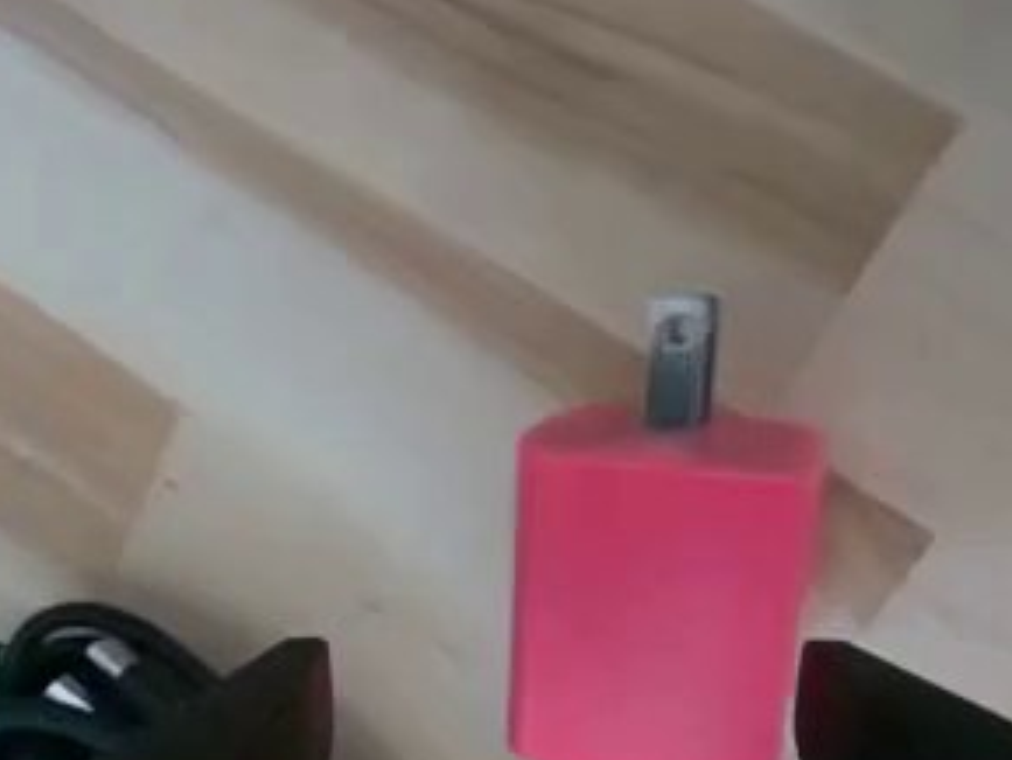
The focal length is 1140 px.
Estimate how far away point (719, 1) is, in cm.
14.3
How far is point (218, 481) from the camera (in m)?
0.181
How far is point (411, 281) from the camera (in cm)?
16.3
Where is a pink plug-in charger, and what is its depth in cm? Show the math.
Pixel: (663, 534)
Opposite edges: (520, 526), (813, 559)
Span in pixels = √((813 − 520)² + (559 − 526)²) = 295 px
Real span ≈ 3.3 cm
Depth = focal length × real span / span in pixels = 1140 × 3.3 / 295 = 12.8 cm
